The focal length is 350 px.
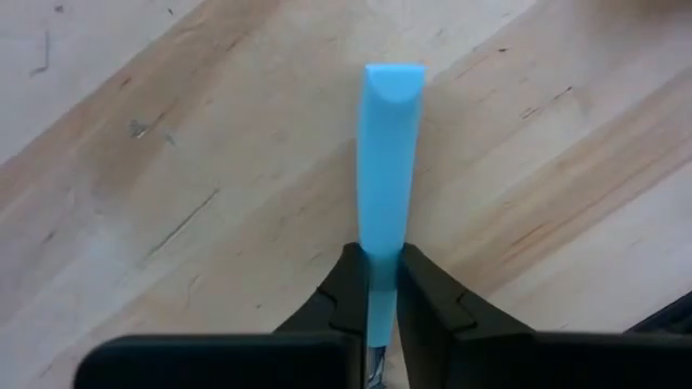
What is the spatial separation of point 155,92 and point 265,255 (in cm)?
5.0

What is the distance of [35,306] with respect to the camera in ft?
0.31

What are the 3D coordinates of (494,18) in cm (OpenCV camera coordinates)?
(3.5, -4.3, 8.4)

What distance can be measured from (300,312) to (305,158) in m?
0.04

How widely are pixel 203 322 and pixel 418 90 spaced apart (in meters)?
0.09

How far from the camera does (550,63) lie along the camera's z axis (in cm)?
9.1

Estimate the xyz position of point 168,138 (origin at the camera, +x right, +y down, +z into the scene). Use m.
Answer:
(-0.043, -0.014, 0.083)

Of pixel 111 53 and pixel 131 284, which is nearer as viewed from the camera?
pixel 111 53

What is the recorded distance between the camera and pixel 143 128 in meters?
0.08

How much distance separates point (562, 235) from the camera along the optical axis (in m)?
0.12

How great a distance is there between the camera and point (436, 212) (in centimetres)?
10.3

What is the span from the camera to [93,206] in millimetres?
87

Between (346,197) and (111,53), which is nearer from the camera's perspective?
(111,53)

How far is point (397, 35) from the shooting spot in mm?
82

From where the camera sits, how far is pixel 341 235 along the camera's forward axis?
0.331ft
